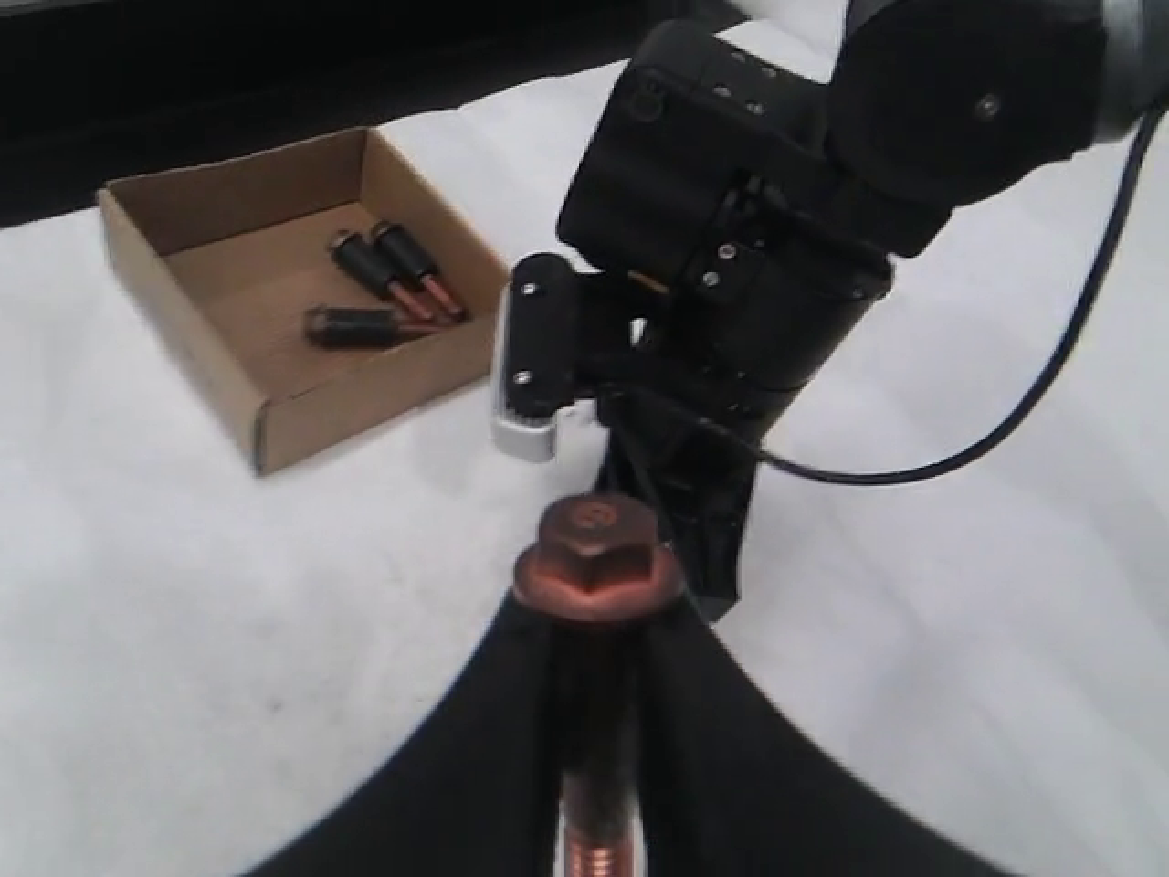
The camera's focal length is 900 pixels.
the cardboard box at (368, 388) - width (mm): 163
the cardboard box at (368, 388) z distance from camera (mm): 425
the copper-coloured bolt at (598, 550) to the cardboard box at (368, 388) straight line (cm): 34.1
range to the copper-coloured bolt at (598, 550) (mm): 101
